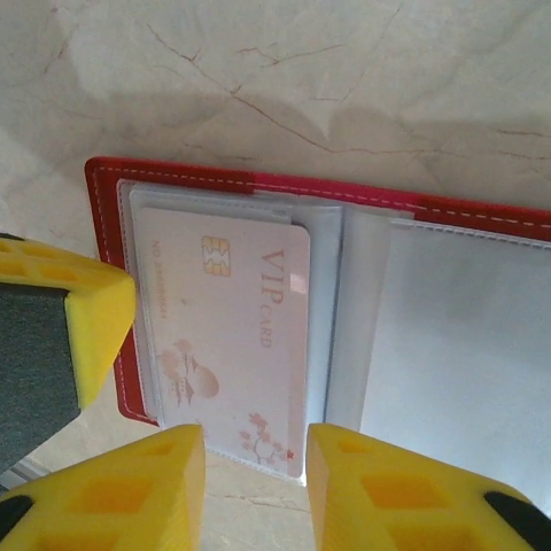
1. Fingertips to the pale credit card seen at 230,333, what's the distance?
(A) 5.0 cm
(B) 8.3 cm
A
